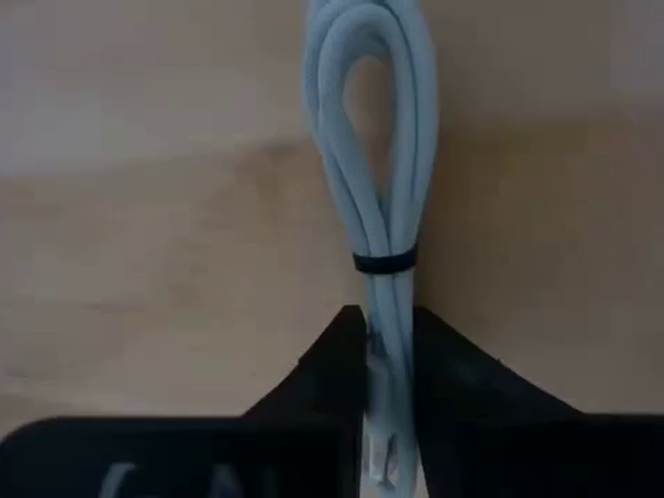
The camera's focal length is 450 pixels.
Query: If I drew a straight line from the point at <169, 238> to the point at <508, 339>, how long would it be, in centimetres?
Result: 10.2 centimetres.
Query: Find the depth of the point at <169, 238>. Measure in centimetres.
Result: 14.0 centimetres.
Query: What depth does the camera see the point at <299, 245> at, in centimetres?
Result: 12.3 centimetres.
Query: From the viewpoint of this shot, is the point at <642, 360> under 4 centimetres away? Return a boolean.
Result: False
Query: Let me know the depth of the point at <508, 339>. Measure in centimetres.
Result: 11.0 centimetres.
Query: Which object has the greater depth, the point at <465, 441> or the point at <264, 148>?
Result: The point at <264, 148>.
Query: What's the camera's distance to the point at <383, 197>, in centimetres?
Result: 9.6 centimetres.
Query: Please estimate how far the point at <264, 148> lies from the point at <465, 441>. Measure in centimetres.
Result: 8.4 centimetres.
